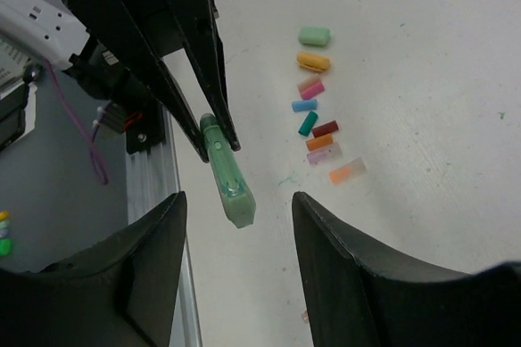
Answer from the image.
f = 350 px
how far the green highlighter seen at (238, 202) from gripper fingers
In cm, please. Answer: Approximately 1.2 cm.
